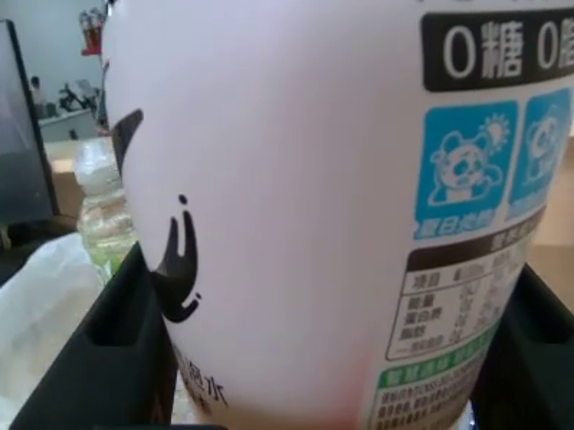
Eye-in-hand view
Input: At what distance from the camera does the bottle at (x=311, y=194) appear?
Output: 0.056 m.
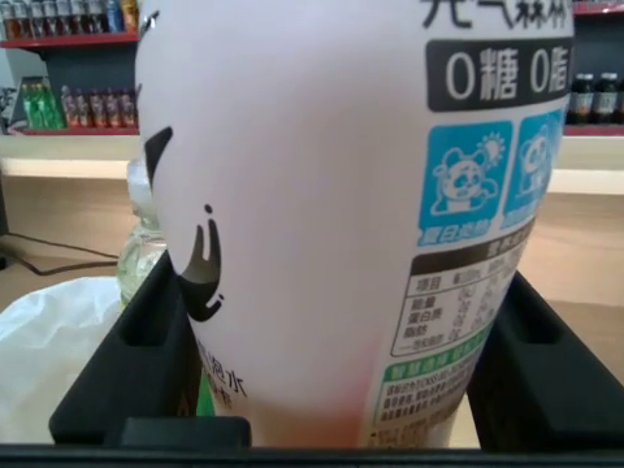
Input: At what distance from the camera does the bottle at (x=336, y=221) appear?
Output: 0.057 m.
